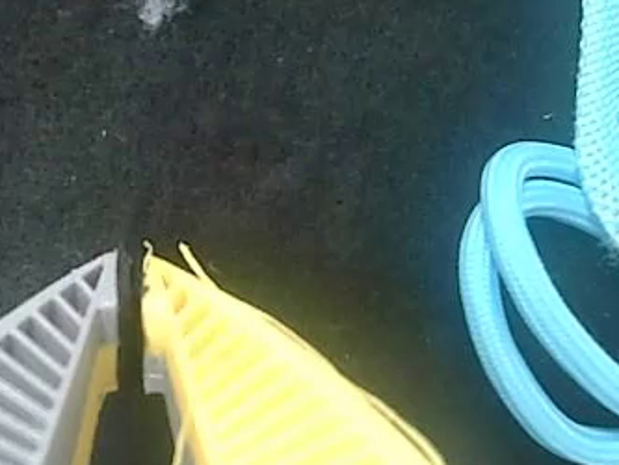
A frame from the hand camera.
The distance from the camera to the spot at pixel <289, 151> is 14.9 centimeters.
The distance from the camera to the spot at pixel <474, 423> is 15.4 centimeters.
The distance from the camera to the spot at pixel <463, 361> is 15.4 centimeters.
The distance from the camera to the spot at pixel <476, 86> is 15.4 centimeters.
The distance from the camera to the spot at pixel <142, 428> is 14.4 centimeters.
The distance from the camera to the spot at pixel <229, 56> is 14.7 centimeters.
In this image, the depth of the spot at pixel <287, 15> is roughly 14.9 centimeters.
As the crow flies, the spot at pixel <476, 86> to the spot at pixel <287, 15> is 3.6 centimeters.
